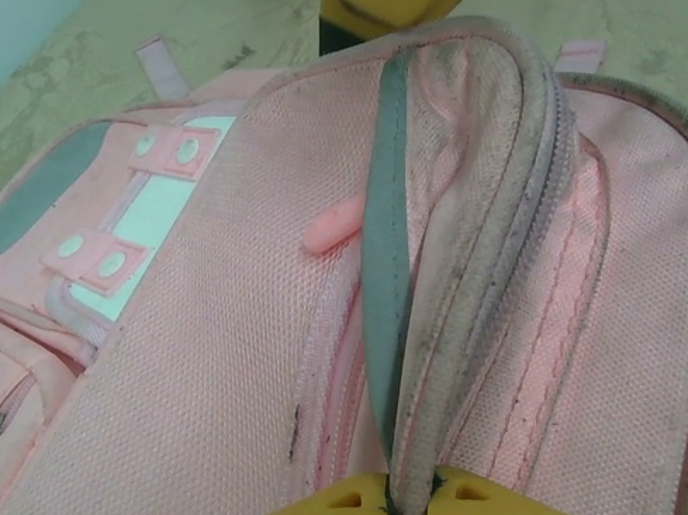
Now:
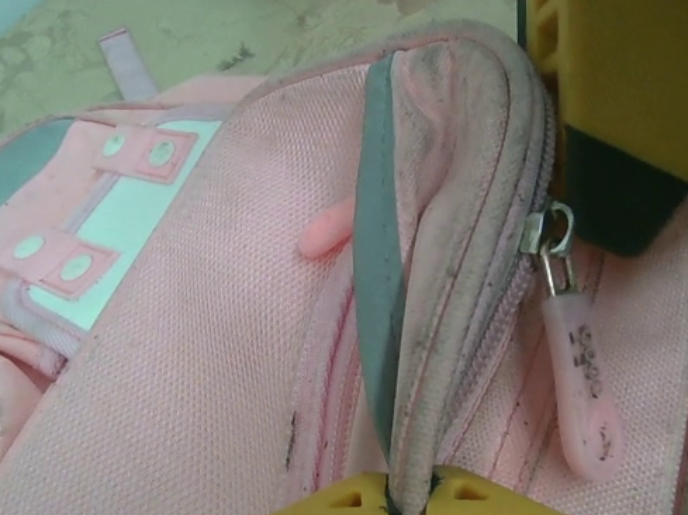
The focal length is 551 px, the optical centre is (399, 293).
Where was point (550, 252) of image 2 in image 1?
moved
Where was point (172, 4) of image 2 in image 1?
[176, 14]
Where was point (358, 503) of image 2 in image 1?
on the gripper
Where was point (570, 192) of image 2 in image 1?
moved
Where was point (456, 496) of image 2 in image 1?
on the gripper
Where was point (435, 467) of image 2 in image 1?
on the gripper
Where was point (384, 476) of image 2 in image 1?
on the gripper
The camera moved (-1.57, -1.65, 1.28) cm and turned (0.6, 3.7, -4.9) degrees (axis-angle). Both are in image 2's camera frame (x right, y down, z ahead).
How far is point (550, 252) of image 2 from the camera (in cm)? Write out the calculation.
Same point in image 1: it moved, so can't triangulate
Depth ≈ 9.7 cm
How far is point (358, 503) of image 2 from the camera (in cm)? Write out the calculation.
Same point in image 1: it moves with the camera, so can't triangulate
Depth ≈ 8.0 cm
